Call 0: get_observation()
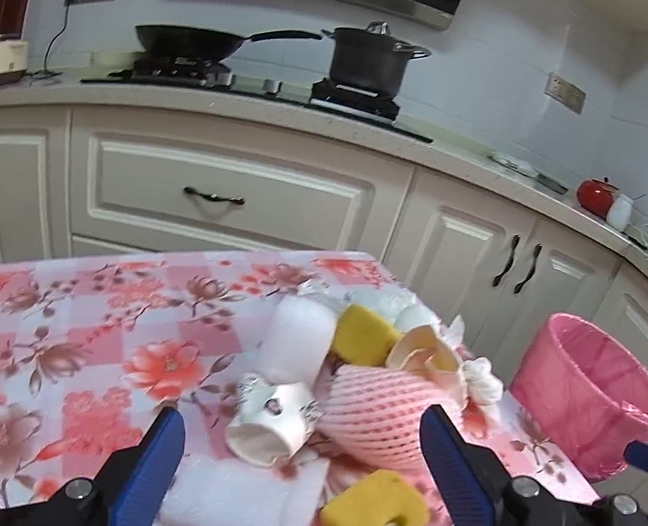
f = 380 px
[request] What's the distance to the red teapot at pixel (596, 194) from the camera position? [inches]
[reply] 38.6 in.
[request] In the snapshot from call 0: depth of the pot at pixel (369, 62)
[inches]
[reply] 32.3 in.
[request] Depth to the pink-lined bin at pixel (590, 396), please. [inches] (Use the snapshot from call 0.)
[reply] 12.9 in.
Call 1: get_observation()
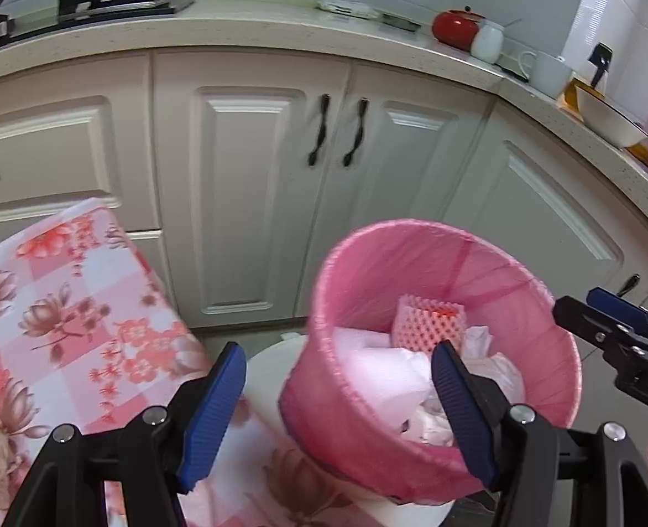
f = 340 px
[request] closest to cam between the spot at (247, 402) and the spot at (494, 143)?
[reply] The spot at (247, 402).
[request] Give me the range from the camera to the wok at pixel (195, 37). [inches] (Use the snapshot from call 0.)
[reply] 30.7 in.
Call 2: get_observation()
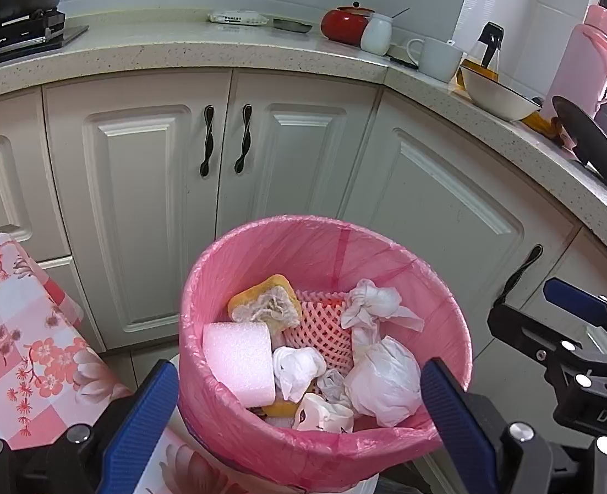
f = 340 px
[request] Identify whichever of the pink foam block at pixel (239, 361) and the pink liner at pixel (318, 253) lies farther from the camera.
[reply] The pink liner.
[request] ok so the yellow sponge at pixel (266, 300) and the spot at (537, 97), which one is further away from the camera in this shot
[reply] The spot at (537, 97).
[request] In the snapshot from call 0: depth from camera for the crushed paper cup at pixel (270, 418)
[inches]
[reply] 8.9 in.
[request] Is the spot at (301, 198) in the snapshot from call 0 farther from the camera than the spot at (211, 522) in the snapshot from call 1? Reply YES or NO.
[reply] YES.
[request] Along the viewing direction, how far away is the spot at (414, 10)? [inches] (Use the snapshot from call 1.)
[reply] 34.1 in.
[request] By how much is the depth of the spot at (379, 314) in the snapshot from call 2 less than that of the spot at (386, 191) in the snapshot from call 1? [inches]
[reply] 13.4 in.
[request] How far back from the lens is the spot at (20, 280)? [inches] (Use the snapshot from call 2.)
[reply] 10.8 in.
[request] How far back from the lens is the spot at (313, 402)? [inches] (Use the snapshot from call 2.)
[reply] 11.1 in.
